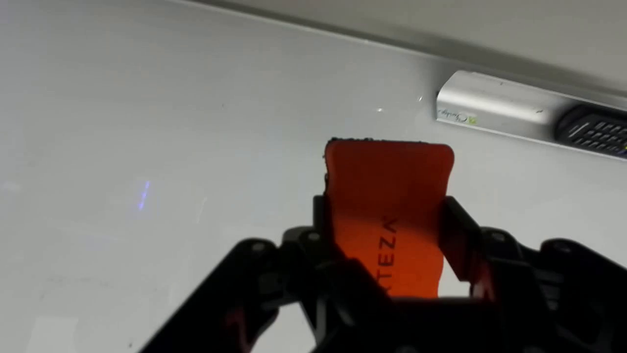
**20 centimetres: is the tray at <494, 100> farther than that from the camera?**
yes

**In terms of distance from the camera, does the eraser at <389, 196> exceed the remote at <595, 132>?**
no

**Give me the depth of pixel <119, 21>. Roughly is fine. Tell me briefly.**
Close to 36 centimetres.

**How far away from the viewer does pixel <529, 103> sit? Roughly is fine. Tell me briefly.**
About 42 centimetres.

